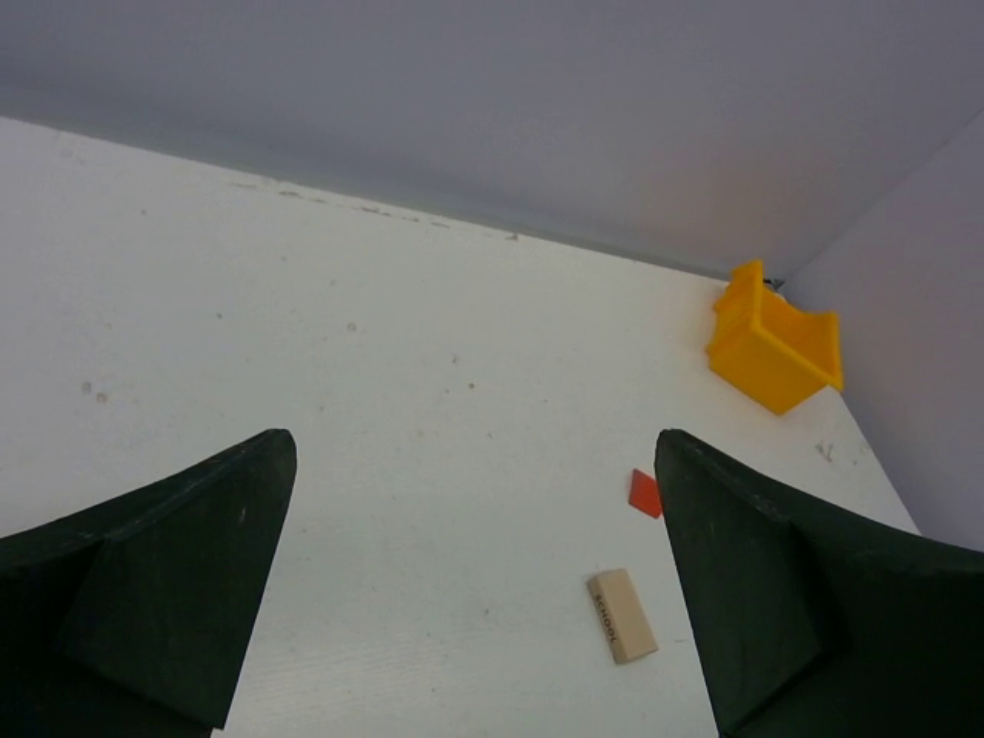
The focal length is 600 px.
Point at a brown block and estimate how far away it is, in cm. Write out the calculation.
Location: (612, 592)
Opposite edges: (601, 622), (640, 607)
Span in pixels = sqrt((640 - 601)^2 + (622 - 607)^2) = 42 px
Actual span: about 3.1 cm
Depth = focal length * actual span / span in pixels = 600 * 3.1 / 42 = 44.3 cm
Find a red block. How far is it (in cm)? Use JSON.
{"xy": [643, 498], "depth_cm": 51.0}
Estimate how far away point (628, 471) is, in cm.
52.3
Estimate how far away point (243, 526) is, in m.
0.12
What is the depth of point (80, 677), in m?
0.07
